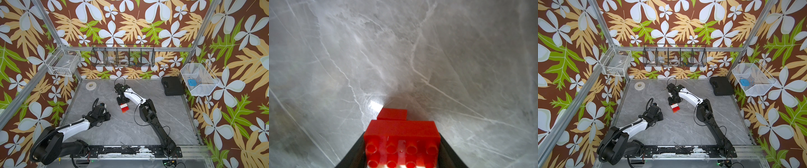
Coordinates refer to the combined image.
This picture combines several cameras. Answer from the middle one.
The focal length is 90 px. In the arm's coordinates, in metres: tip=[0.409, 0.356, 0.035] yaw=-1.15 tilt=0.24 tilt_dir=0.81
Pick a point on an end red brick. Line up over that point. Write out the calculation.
End red brick: at (401, 135)
Spot straight below the gripper: (403, 137)
Error right in the picture ≈ 0.000 m
Error up in the picture ≈ 0.014 m
Picture right, in the arm's axes = (cos(yaw), sin(yaw)) = (cos(-1.15), sin(-1.15)) = (0.408, -0.913)
Picture up, in the arm's axes = (-sin(yaw), cos(yaw)) = (0.913, 0.408)
Move = error right × picture right + error up × picture up = 0.000 × (0.408, -0.913) + 0.014 × (0.913, 0.408) = (0.013, 0.006) m
Goal = tip + move = (0.409, 0.356) + (0.013, 0.006) = (0.422, 0.362) m
Length of the move = √(0.013² + 0.006²) = 0.014 m
Lined up before the move (within 0.02 m)? 0.014 < 0.02, so yes
